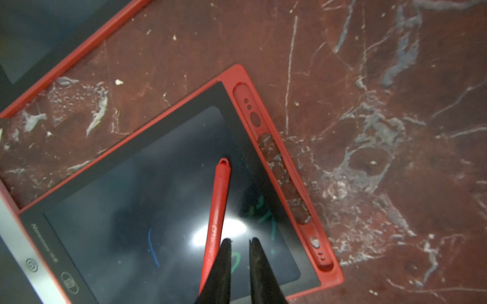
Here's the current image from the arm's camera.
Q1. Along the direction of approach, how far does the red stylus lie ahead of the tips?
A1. 3 centimeters.

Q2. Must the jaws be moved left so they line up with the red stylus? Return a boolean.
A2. True

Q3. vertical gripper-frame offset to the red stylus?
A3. Up by 3 centimeters.

